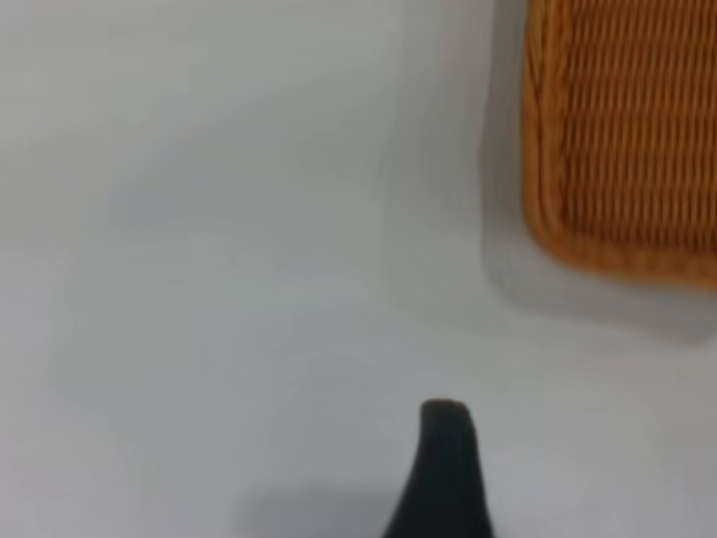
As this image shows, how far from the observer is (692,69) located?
49.8cm

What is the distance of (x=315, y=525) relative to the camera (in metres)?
0.45

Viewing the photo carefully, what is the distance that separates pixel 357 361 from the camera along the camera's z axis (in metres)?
0.47

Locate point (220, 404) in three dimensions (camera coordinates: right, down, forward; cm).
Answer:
(-8.1, 8.0, 47.1)

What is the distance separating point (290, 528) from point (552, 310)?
0.646ft

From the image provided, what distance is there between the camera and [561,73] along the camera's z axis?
50.2cm

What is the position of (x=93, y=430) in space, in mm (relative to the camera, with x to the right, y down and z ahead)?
(-155, 95, 470)

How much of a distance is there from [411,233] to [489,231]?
0.05 metres

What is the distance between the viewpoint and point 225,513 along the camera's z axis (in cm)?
45.3

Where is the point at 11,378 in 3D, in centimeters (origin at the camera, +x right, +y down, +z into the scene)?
(-20.7, 6.5, 48.1)

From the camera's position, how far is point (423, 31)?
0.53 metres

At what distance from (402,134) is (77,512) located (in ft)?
0.98

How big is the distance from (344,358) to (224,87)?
0.20m

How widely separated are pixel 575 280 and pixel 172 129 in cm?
27.2

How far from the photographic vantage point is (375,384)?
0.47 metres

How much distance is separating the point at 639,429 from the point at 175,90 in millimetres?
356

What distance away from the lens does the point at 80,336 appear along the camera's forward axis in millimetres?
486

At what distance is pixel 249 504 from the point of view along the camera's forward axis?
454mm
